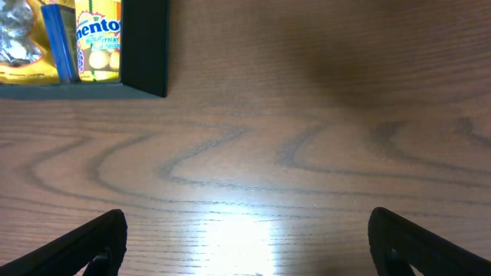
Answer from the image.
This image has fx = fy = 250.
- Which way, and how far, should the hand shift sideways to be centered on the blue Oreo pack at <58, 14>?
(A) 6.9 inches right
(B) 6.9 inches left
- (B) 6.9 inches left
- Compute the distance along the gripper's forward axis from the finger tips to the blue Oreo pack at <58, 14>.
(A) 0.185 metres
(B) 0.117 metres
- (A) 0.185 metres
